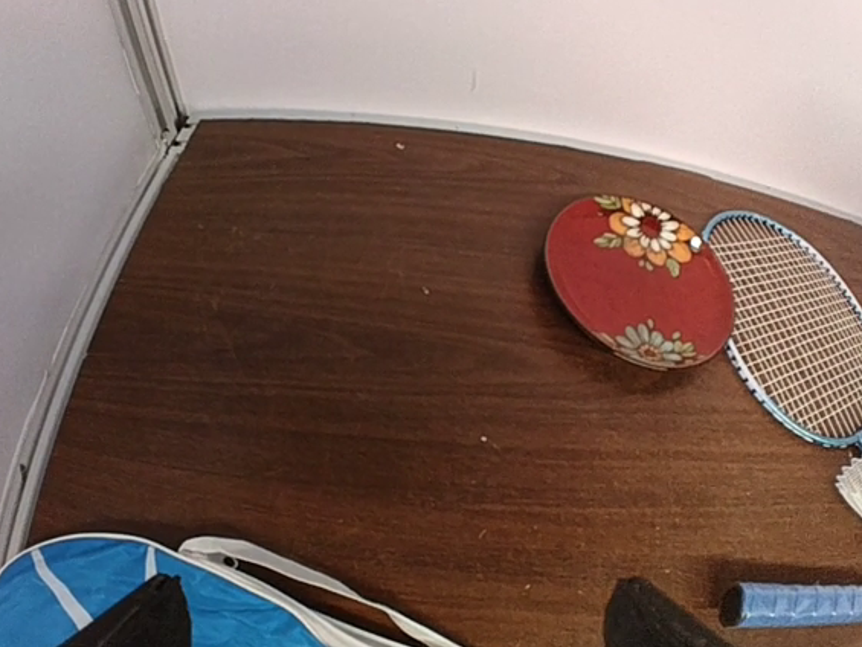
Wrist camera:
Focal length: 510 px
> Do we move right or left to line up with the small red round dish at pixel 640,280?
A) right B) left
A
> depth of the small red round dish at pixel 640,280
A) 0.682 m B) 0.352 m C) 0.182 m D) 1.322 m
B
